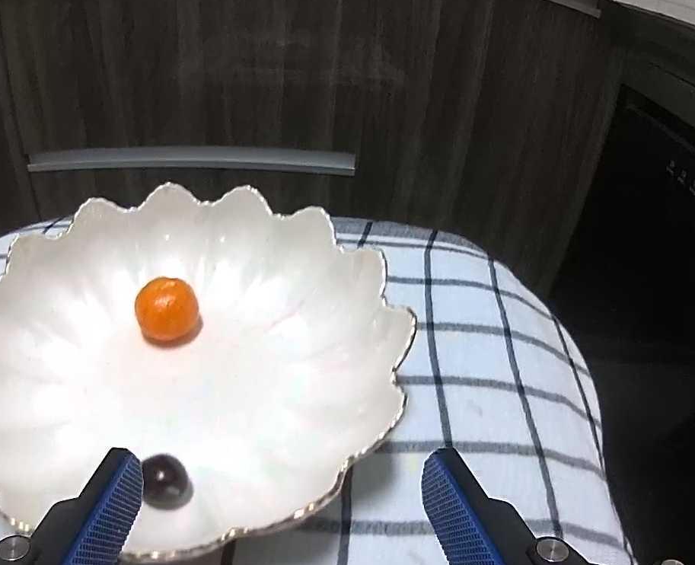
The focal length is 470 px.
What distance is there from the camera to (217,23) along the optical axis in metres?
0.587

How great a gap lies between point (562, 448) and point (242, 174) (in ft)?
2.057

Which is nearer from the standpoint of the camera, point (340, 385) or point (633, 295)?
point (340, 385)

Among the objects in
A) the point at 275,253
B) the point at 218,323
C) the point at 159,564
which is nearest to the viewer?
the point at 159,564

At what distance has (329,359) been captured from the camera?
0.972ft

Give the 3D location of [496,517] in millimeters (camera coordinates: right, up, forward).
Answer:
(32, -46, 83)

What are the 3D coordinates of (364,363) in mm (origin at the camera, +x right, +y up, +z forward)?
(10, -47, 270)

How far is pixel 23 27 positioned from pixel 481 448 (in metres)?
0.829

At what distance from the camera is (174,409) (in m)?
0.263

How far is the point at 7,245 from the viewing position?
37.7 cm

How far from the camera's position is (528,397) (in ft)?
1.001

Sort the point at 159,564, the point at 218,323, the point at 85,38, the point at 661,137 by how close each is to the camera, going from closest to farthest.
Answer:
the point at 159,564, the point at 218,323, the point at 661,137, the point at 85,38

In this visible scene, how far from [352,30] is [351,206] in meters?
0.297

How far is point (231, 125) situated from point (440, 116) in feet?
1.059

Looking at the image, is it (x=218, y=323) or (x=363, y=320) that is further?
(x=218, y=323)

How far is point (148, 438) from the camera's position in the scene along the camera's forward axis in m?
0.244

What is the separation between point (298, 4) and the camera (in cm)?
57.9

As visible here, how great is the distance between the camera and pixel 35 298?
0.923 ft

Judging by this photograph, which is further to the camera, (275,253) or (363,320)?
(275,253)

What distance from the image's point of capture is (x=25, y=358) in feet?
0.849

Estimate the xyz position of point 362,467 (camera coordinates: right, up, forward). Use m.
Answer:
(0.011, -0.106, 0.255)

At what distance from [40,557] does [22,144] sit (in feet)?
2.790

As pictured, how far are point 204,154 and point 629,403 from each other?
767 millimetres
